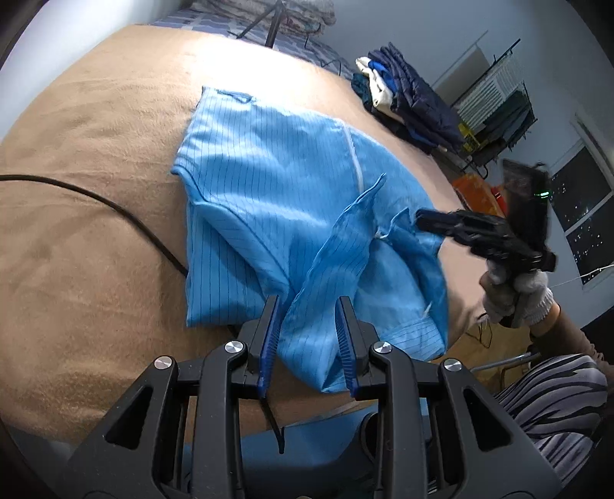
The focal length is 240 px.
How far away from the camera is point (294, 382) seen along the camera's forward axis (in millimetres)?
150

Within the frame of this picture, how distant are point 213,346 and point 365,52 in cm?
209.1

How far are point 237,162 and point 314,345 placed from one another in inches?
5.52

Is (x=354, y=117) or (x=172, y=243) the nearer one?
(x=172, y=243)

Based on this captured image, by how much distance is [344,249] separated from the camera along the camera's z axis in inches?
6.47

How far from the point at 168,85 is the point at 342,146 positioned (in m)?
0.255

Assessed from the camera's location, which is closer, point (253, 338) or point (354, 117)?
point (253, 338)

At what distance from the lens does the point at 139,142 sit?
17.1cm

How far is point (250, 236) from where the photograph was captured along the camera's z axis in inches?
5.60

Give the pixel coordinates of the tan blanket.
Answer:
[98, 187]

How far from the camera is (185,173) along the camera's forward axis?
0.141 m

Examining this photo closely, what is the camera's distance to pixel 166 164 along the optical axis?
7.02 inches

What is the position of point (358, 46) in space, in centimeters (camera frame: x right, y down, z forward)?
(39.7, -153.4, 132.8)

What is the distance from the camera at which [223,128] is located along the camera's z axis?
0.592 ft

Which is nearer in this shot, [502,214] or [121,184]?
[121,184]

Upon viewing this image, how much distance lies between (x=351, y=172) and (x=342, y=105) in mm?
346

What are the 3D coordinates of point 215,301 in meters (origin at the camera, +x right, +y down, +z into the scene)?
(-0.052, 0.033, 0.126)

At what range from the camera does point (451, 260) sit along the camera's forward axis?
37.2 cm
